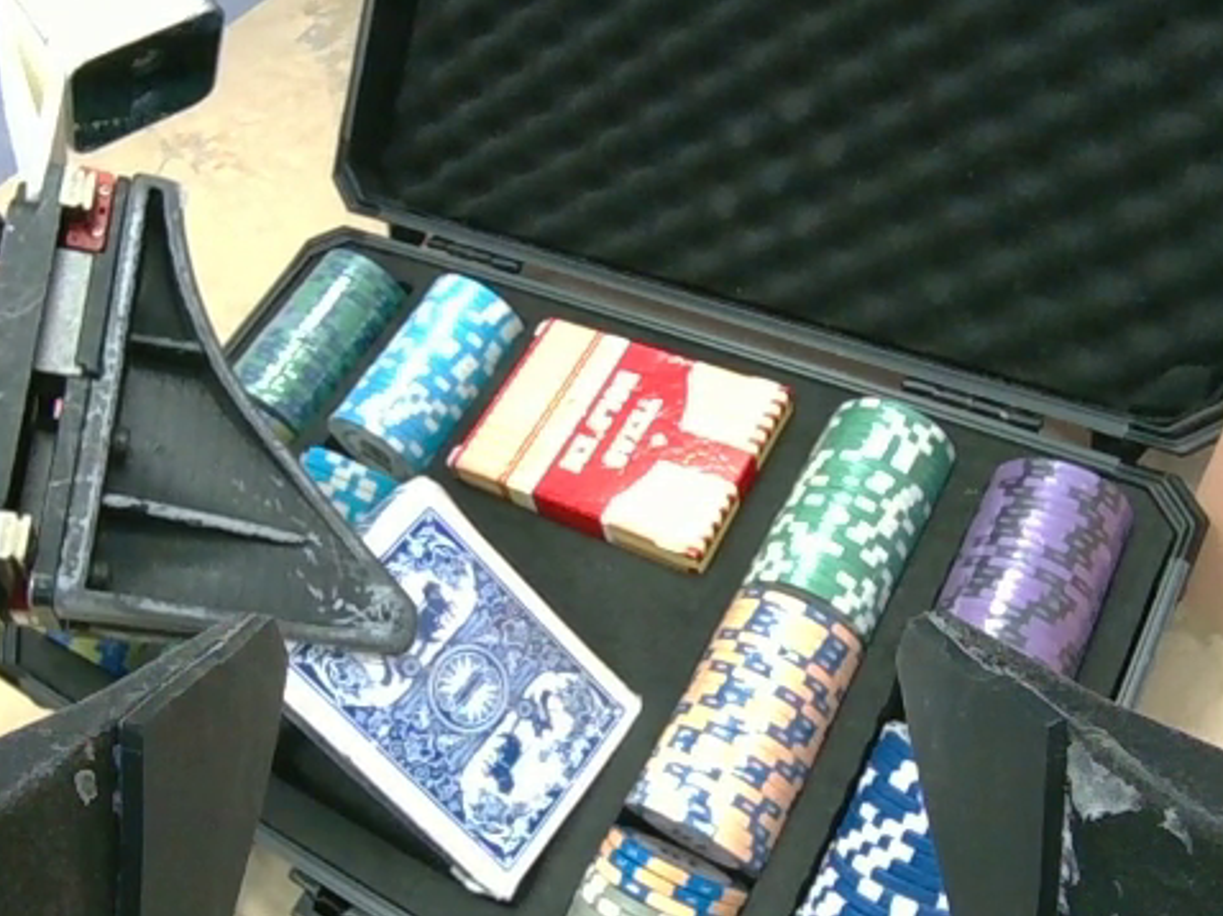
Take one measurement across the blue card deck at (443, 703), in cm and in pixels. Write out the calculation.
Real span ≈ 6.7 cm
Edge pixels: (367, 785), (541, 600)
Apparent span = sqrt((541 - 367)^2 + (785 - 600)^2) = 254 px
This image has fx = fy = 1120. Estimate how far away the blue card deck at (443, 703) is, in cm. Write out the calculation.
Depth = focal length * real span / apparent span = 1120 * 6.7 / 254 = 29.5 cm
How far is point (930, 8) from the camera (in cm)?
34.7
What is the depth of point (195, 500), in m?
0.255
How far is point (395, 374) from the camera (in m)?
0.369
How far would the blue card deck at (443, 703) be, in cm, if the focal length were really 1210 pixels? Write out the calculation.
Depth = focal length * real span / apparent span = 1210 * 6.7 / 254 = 31.9 cm
